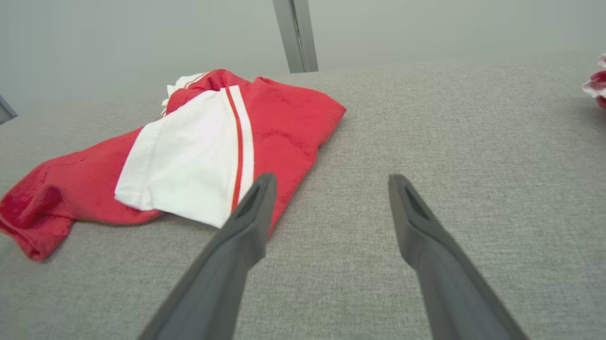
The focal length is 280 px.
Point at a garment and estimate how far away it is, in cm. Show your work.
Position in the image: (196, 160)
Edge pixels: (18, 181), (329, 136)
Apparent span = sqrt((329 - 18)**2 + (181 - 136)**2) = 314 px
True span ~ 26.5 cm
Distance = focal length * true span / apparent span = 280 * 26.5 / 314 = 23.6 cm
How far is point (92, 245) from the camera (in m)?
0.209
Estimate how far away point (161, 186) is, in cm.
21.0
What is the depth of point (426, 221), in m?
0.083
